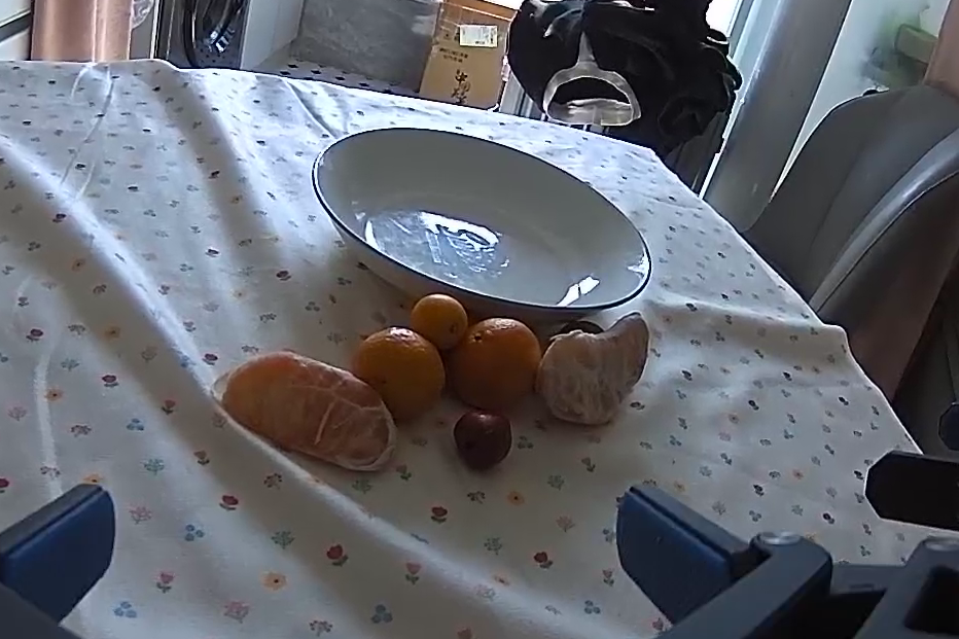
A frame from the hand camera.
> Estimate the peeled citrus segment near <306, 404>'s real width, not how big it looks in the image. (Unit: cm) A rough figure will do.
About 4 centimetres.
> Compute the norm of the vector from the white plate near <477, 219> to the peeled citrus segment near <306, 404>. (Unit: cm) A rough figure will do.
Around 23 centimetres.
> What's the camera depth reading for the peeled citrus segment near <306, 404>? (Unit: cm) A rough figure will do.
The peeled citrus segment near <306, 404> sits about 31 centimetres away.
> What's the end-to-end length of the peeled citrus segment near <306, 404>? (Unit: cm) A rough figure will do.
It's 7 centimetres long.
